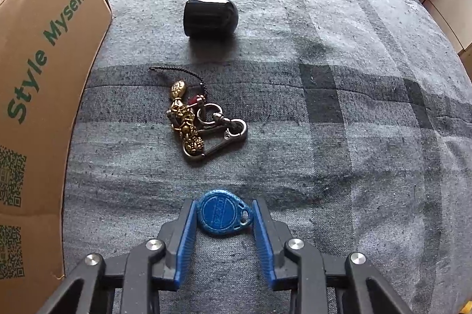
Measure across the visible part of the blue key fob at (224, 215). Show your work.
Physical size: about 2.7 cm
Endpoints: (220, 189), (228, 235)
Size in the image = sqrt((228 - 220)^2 + (235 - 189)^2) = 47 px
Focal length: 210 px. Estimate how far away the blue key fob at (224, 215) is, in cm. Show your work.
Distance from the camera = focal length * physical size / size in the image = 210 * 2.7 / 47 = 12.1 cm
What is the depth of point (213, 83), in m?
0.148
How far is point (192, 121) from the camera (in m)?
0.134
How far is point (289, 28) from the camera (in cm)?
16.0
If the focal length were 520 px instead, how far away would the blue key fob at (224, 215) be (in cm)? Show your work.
Distance from the camera = focal length * physical size / size in the image = 520 * 2.7 / 47 = 29.9 cm
